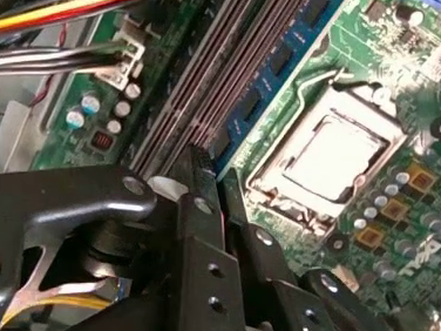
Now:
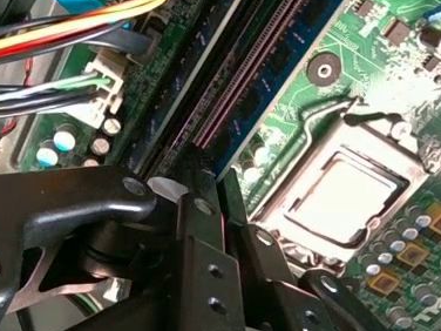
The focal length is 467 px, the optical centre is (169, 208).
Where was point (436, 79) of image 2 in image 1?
[411, 50]
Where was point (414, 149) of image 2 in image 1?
[393, 113]
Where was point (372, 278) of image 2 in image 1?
[359, 232]
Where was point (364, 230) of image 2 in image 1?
[351, 187]
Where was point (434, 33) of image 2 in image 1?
[407, 10]
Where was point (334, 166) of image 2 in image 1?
[324, 127]
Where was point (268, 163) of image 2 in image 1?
[266, 126]
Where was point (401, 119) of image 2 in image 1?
[381, 86]
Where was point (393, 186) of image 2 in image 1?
[376, 146]
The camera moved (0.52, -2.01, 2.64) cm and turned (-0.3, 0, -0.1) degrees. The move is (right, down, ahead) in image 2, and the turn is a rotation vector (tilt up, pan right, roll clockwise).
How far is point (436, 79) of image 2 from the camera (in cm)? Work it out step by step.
In image 1: (411, 50)
Lens distortion: small
With the camera's turn undone = (411, 50) rotated by (0.3, 0, 0.1) degrees = (412, 48)
Parallax in y = 48 − 79 = -31 px
Pixels from centre = 48 − 208 = -160 px
Depth = (focal length × move down − pixels from centre × move ahead) ÷ parallax = (467 × (-2.01) − (-160) × 2.64) ÷ (-31) = (-938.67 − (-422.4)) ÷ (-31) = -516.27 ÷ (-31) = 16.7 cm
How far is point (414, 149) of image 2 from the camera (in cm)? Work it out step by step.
In image 1: (393, 113)
Lens distortion: small
With the camera's turn undone = (393, 113) rotated by (0.3, 0, 0.1) degrees = (393, 111)
Parallax in y = 111 − 149 = -38 px
Pixels from centre = 111 − 208 = -97 px
Depth = (focal length × move down − pixels from centre × move ahead) ÷ parallax = (467 × (-2.01) − (-97) × 2.64) ÷ (-38) = (-938.67 − (-256.08)) ÷ (-38) = -682.59 ÷ (-38) = 18.0 cm
